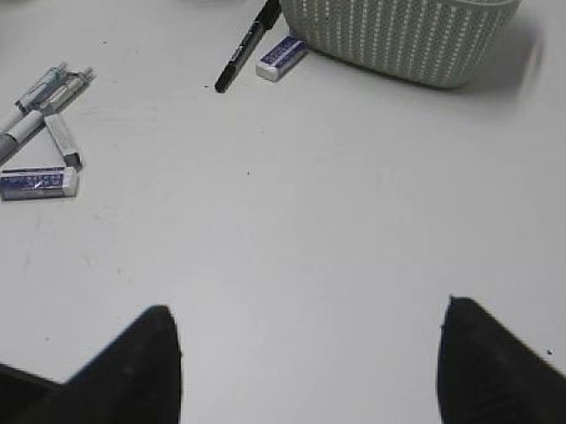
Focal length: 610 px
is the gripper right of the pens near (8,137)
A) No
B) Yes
B

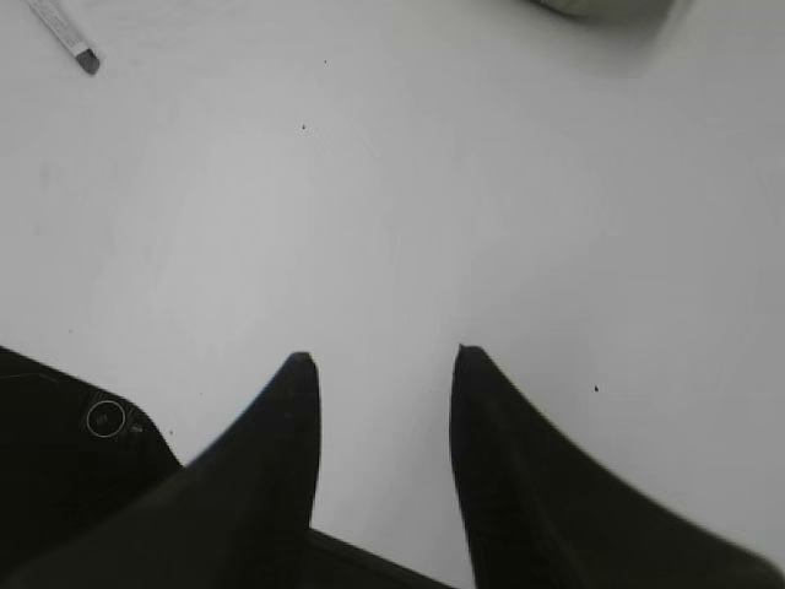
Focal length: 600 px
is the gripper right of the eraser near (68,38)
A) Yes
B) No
A

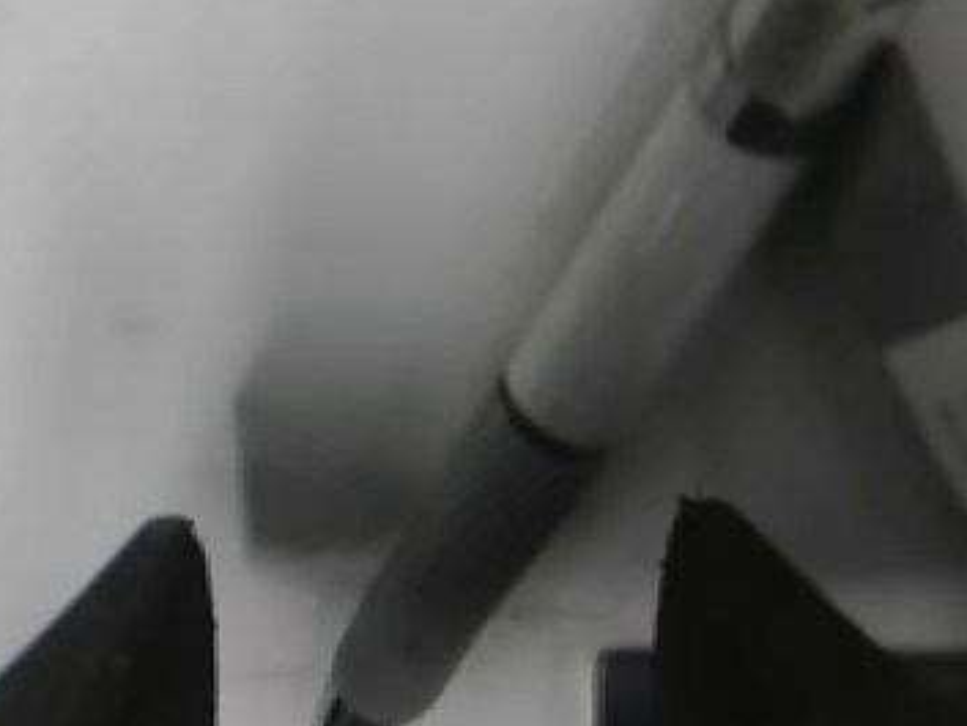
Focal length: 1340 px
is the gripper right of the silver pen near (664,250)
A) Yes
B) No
B

